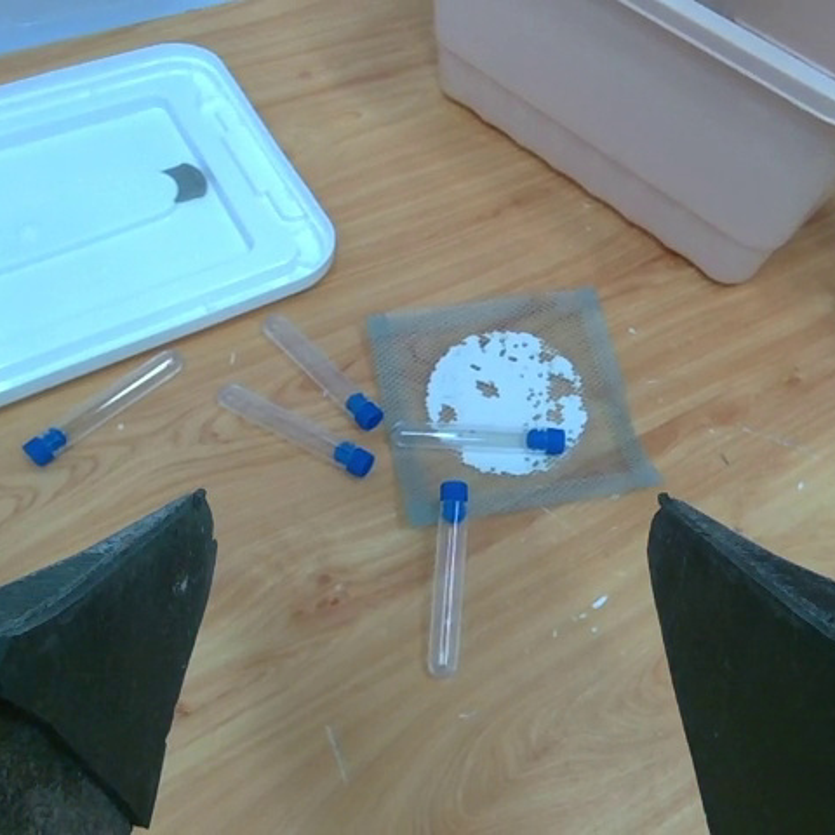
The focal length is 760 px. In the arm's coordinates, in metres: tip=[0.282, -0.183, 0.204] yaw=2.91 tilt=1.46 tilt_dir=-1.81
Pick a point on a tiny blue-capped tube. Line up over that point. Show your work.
Tiny blue-capped tube: pixel (286, 334)
Going straight down, the gripper lands at: (401, 715)
Error right in the picture ≈ -0.067 m
Error up in the picture ≈ 0.188 m
Picture right, in the arm's axes = (cos(yaw), sin(yaw)) = (cos(2.91), sin(2.91)) = (-0.973, 0.230)
Picture up, in the arm's axes = (-sin(yaw), cos(yaw)) = (-0.230, -0.973)
Move = error right * picture right + error up * picture up = -0.067 * (-0.973, 0.230) + 0.188 * (-0.230, -0.973) = (0.022, -0.198) m
Goal = tip + move = (0.282, -0.183) + (0.022, -0.198) = (0.304, -0.381) m
Length of the move = sqrt(0.022^2 + (-0.198)^2) = 0.199 m
Lined up before moving (within 0.02 m)? 0.199 >= 0.02, so no
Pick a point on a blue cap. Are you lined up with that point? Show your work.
Blue cap: pixel (362, 407)
Going straight down, the gripper lands at: (401, 715)
Error right in the picture ≈ -0.024 m
Error up in the picture ≈ 0.140 m
Picture right, in the arm's axes = (cos(yaw), sin(yaw)) = (cos(2.91), sin(2.91)) = (-0.973, 0.230)
Picture up, in the arm's axes = (-sin(yaw), cos(yaw)) = (-0.230, -0.973)
Move = error right * picture right + error up * picture up = -0.024 * (-0.973, 0.230) + 0.140 * (-0.230, -0.973) = (-0.009, -0.142) m
Goal = tip + move = (0.282, -0.183) + (-0.009, -0.142) = (0.273, -0.325) m
Length of the move = sqrt((-0.009)^2 + (-0.142)^2) = 0.142 m
Lined up (within 0.02 m)? 0.142 >= 0.02, so no
